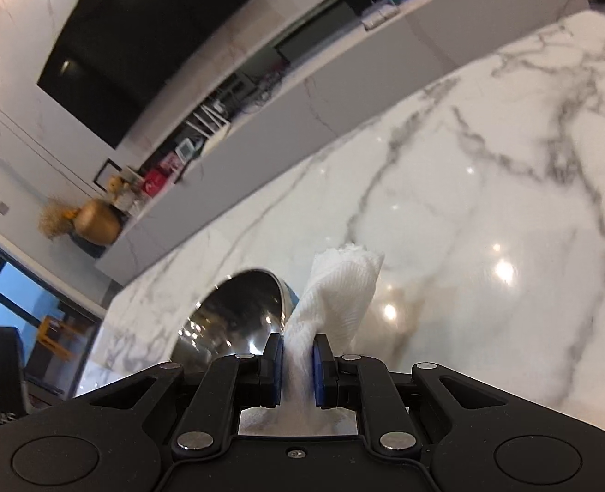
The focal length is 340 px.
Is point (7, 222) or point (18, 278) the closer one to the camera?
point (7, 222)

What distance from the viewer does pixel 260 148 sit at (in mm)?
1520

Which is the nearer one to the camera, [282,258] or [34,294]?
[282,258]

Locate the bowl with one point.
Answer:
(234, 317)

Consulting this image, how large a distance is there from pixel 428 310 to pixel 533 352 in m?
0.08

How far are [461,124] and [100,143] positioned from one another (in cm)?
215.4

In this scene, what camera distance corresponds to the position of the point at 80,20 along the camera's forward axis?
118.7 cm

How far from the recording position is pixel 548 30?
0.933ft

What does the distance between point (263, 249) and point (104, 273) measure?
256.9 cm

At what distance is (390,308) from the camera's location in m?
0.24

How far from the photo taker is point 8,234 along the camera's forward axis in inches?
76.99

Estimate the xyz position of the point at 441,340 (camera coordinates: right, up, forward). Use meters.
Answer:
(0.087, -0.058, 0.197)

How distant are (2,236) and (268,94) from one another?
89.20 inches

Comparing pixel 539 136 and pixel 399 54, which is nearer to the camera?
pixel 539 136

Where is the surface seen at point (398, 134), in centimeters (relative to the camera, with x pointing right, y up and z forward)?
(10.9, 12.7, 36.9)

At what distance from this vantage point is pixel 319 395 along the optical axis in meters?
0.10

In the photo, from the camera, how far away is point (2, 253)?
192.7 cm

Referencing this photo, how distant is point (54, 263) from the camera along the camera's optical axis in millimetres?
2208

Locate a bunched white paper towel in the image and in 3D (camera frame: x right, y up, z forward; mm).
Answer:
(337, 289), at (15, -19, 153)
